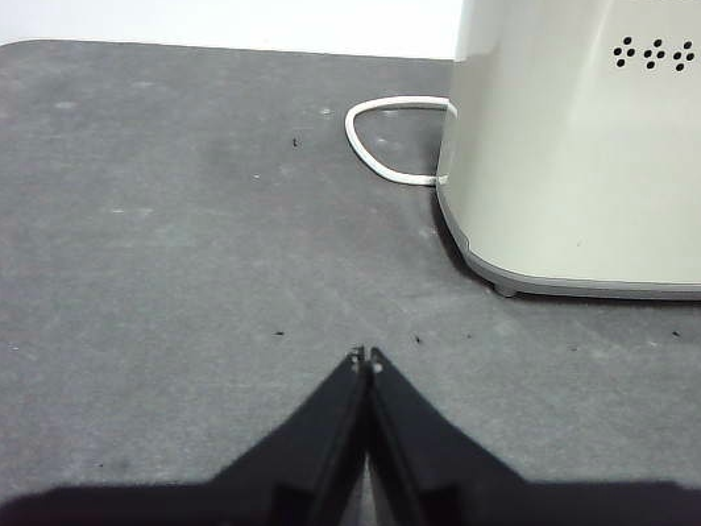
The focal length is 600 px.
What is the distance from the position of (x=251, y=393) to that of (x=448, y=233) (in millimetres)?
188

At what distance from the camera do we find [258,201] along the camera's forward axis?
436 mm

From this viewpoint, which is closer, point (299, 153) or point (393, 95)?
point (299, 153)

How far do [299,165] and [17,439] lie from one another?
29.0 centimetres

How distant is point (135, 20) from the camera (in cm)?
70.7

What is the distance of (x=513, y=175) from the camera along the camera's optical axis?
311 mm

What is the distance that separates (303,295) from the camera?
35.0 cm

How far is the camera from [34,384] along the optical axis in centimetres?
28.7

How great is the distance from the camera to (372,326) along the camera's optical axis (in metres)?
0.331

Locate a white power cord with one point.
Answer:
(352, 132)

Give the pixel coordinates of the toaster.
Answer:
[619,114]

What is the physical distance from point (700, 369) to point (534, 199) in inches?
4.95

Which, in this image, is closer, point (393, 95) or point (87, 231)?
point (87, 231)

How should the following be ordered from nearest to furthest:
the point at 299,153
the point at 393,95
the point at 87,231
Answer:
the point at 87,231 < the point at 299,153 < the point at 393,95

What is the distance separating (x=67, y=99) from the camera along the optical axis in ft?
1.871

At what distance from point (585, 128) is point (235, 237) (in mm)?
225

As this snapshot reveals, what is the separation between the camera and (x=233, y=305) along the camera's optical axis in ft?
1.116

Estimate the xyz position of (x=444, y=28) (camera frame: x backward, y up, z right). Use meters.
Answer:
(-0.740, 0.294, 0.118)

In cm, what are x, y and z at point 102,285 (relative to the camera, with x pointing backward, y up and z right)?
(-34.9, -1.3, -14.2)
